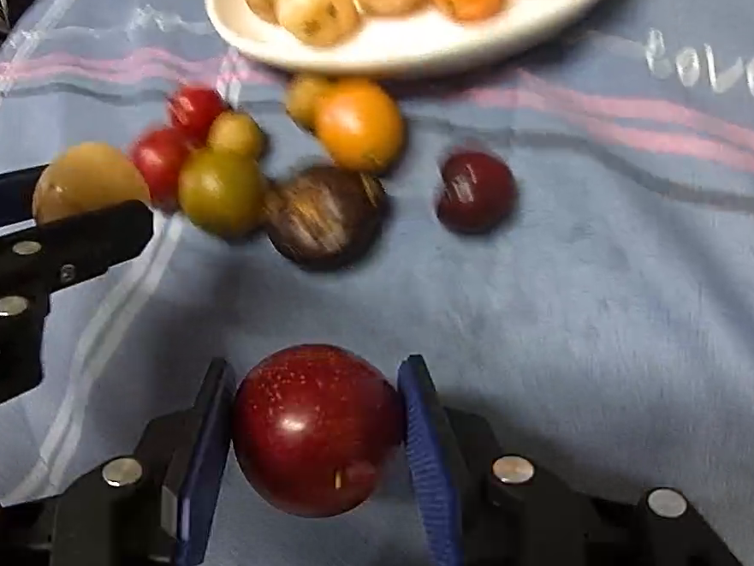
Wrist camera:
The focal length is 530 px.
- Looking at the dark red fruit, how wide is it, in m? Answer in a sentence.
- The true width of the dark red fruit is 0.035 m.
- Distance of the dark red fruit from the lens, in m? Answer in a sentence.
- The camera is separated from the dark red fruit by 0.099 m.
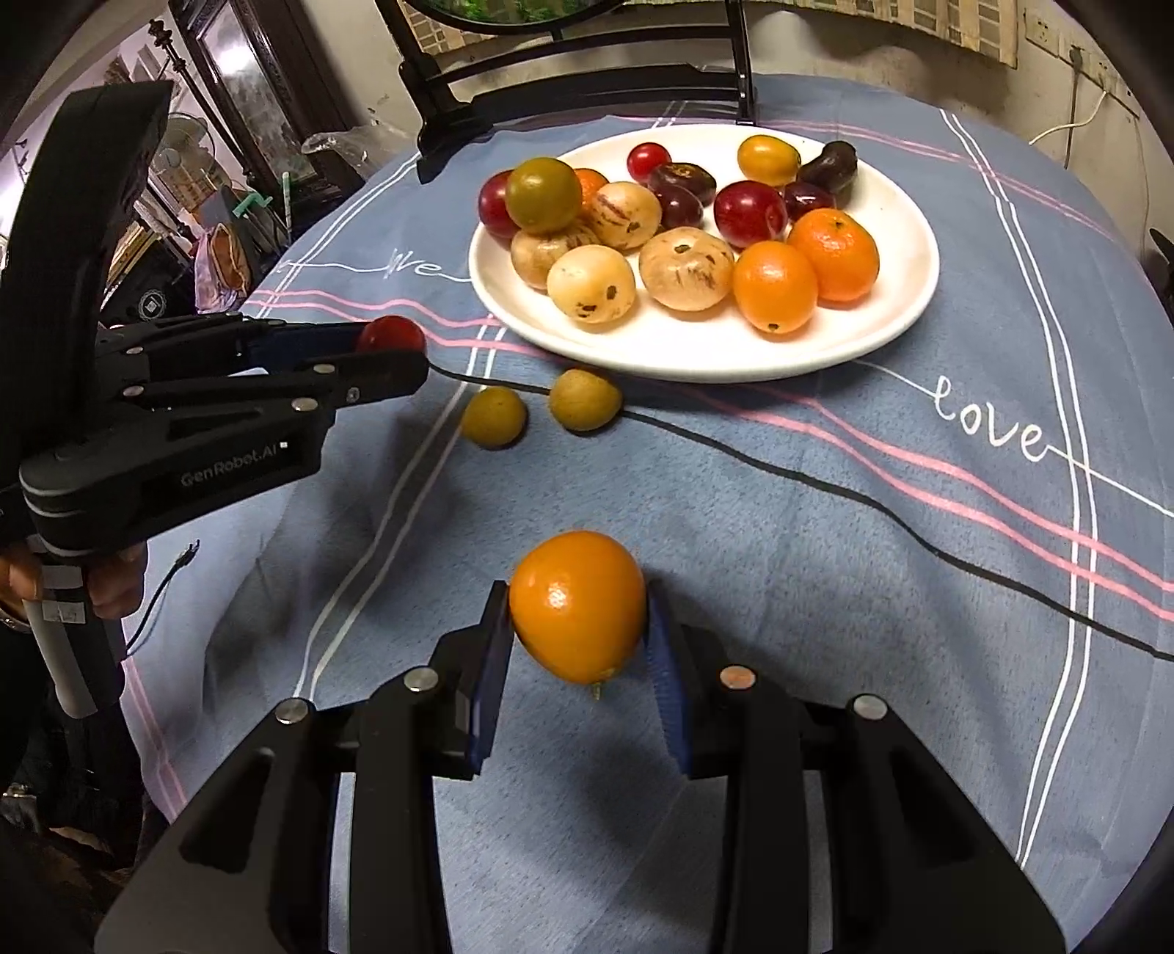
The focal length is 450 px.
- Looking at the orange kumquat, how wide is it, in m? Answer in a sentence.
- The true width of the orange kumquat is 0.037 m.
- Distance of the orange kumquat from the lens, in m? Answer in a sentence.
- The camera is separated from the orange kumquat by 0.102 m.
